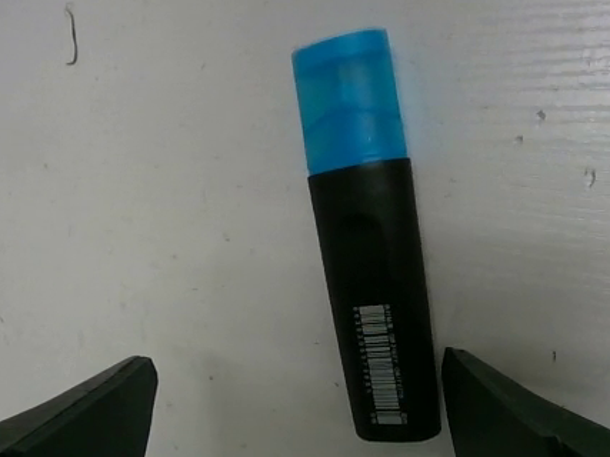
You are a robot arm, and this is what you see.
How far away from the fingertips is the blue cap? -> 7 cm.
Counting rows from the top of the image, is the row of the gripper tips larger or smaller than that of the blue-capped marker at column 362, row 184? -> Larger.
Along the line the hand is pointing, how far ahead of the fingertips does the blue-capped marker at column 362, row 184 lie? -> 3 cm.
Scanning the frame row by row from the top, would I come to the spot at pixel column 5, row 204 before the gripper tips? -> Yes.
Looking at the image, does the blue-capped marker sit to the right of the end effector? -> Yes.
